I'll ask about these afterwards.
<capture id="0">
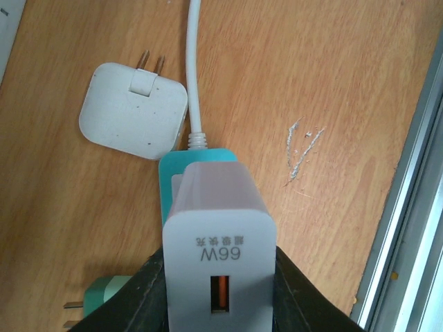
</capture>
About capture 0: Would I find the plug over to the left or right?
left
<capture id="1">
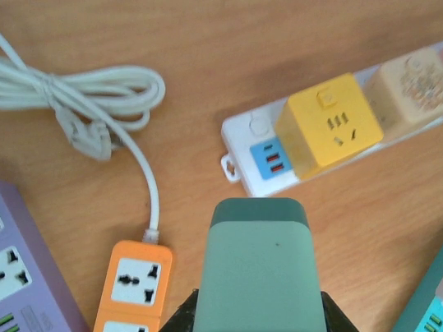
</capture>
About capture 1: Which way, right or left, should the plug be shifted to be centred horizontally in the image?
left
